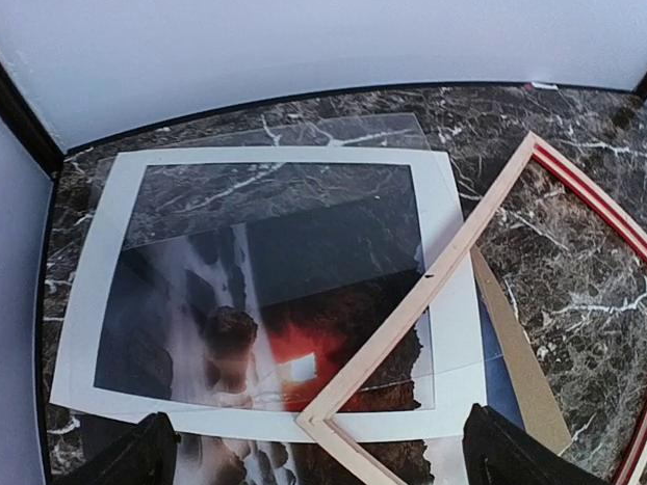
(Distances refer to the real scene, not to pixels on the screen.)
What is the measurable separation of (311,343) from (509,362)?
0.184 meters

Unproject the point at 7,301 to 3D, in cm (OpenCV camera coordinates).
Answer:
(-34.3, 6.4, 27.8)

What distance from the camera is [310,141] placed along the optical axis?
1.310ft

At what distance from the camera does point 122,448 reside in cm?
6.6

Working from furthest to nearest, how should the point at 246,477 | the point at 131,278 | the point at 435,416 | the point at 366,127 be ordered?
1. the point at 366,127
2. the point at 131,278
3. the point at 435,416
4. the point at 246,477

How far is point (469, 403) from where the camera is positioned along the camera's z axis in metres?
0.270

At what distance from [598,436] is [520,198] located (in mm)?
283

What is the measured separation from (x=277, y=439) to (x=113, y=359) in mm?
164

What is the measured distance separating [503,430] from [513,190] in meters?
0.375

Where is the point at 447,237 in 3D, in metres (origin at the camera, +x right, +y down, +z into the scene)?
(0.125, -0.005, 0.345)

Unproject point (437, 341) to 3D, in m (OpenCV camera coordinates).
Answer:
(0.101, 0.086, 0.296)

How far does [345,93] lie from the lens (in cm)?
45.8

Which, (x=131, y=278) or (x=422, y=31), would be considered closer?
(x=131, y=278)

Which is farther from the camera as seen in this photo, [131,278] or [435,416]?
[131,278]

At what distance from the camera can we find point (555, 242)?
35.3cm

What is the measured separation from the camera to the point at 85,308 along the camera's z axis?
0.970 ft

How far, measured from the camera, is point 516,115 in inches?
17.63

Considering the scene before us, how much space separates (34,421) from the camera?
24.6 cm

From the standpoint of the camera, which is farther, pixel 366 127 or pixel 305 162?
pixel 366 127

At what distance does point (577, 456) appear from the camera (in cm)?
24.4

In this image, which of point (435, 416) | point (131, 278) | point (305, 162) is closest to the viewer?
point (435, 416)

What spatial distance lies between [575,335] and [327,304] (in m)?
0.266

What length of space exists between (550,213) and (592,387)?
0.207 metres
